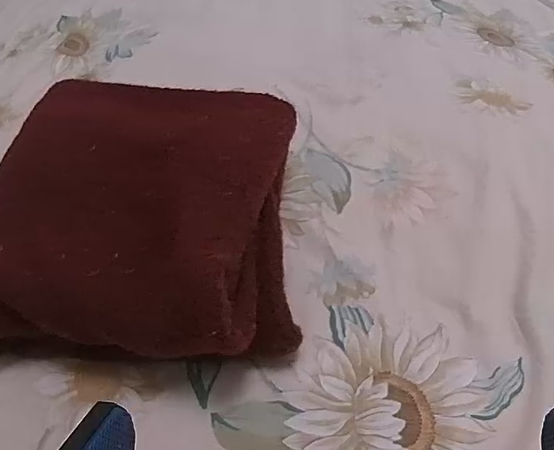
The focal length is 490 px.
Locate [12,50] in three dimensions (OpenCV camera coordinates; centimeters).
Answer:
(-40.7, -26.7, 63.1)

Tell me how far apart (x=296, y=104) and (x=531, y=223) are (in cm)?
25.1

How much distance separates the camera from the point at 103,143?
0.35m

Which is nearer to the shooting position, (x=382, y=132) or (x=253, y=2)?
(x=382, y=132)

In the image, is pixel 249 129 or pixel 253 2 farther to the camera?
pixel 253 2

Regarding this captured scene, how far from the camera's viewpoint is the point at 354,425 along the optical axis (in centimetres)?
28.1

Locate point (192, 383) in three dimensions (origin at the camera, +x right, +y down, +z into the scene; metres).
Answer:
(-0.057, 0.103, 0.308)

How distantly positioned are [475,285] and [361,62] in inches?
11.72

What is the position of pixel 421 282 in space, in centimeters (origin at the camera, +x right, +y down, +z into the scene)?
(10.4, 4.1, 34.3)

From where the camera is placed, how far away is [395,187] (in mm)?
401

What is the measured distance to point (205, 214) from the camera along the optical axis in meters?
0.28

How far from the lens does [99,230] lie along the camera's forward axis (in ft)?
1.00

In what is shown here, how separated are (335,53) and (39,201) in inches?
14.42

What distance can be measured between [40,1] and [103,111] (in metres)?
0.57

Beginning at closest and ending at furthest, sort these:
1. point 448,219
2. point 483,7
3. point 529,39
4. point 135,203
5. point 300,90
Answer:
point 135,203 < point 448,219 < point 300,90 < point 529,39 < point 483,7

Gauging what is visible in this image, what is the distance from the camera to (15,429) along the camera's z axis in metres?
0.29

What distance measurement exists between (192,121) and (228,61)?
0.684 ft

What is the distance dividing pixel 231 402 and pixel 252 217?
0.12m

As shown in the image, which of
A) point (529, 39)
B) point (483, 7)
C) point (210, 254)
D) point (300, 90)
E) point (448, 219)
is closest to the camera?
point (210, 254)

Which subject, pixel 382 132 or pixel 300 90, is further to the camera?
pixel 300 90

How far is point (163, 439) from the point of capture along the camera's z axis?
0.28 metres

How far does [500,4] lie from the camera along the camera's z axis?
2.077ft

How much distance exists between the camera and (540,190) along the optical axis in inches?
15.12
